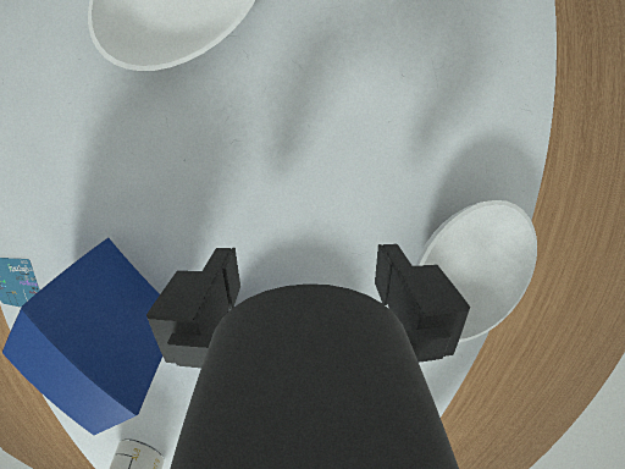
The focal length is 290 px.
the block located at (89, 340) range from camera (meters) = 0.114
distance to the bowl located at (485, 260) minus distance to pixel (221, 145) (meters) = 0.041
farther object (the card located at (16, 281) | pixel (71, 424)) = pixel (71, 424)
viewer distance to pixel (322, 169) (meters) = 0.174
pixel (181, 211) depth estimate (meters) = 0.174
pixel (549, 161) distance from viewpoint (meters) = 1.053
